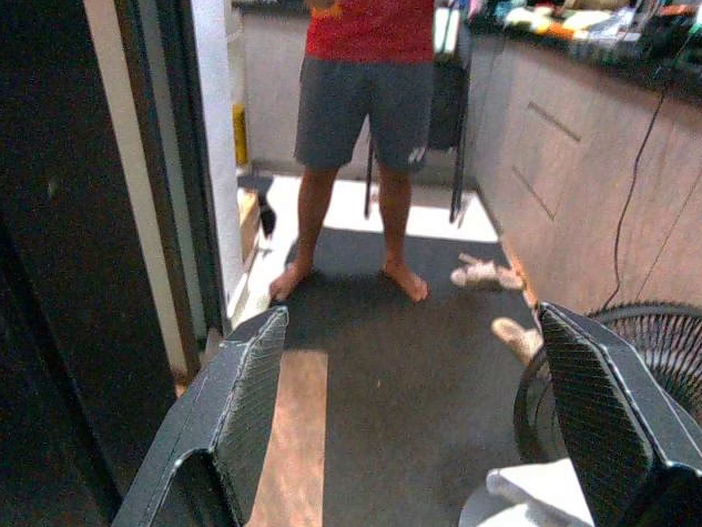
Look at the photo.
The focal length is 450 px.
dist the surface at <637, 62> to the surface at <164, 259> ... 111 centimeters
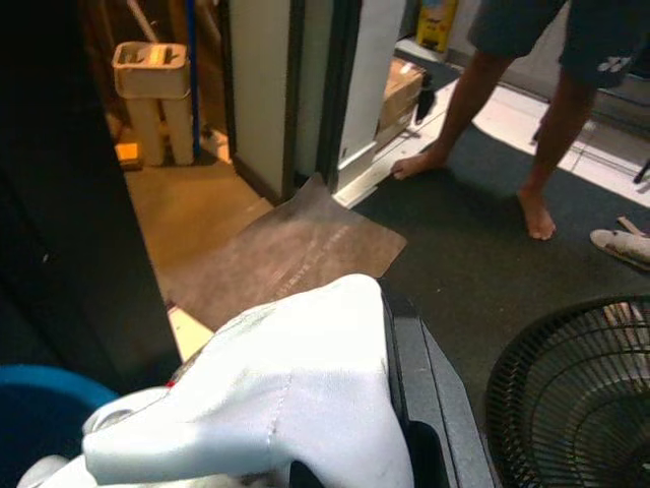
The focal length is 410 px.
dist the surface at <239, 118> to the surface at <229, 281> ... 46 centimeters
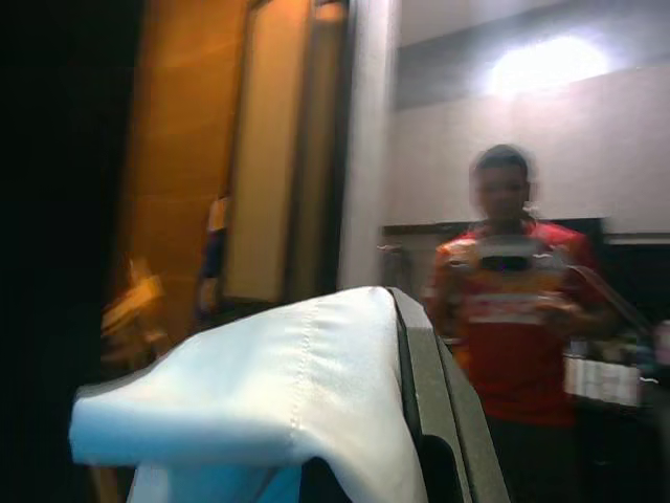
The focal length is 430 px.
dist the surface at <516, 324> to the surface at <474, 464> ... 114 centimeters
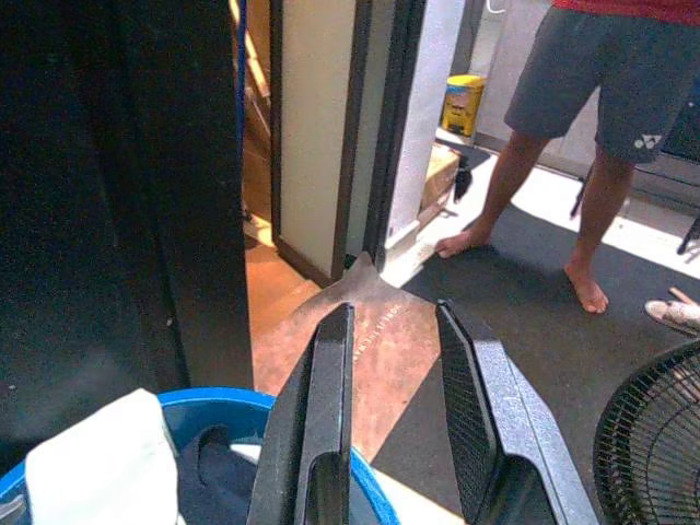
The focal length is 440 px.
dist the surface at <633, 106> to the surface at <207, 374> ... 108 centimeters
